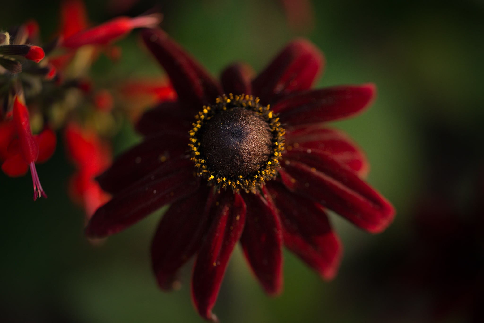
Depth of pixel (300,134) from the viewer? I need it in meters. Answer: about 0.127 m
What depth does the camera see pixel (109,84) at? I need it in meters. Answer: about 0.162 m
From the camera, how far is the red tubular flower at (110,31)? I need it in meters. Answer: about 0.130 m
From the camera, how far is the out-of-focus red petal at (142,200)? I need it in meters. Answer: about 0.119 m
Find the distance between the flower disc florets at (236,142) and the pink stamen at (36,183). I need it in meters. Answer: about 0.041 m
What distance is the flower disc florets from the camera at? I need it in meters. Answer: about 0.111 m
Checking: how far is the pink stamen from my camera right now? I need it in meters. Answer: about 0.116 m
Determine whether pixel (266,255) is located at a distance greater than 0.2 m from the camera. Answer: no
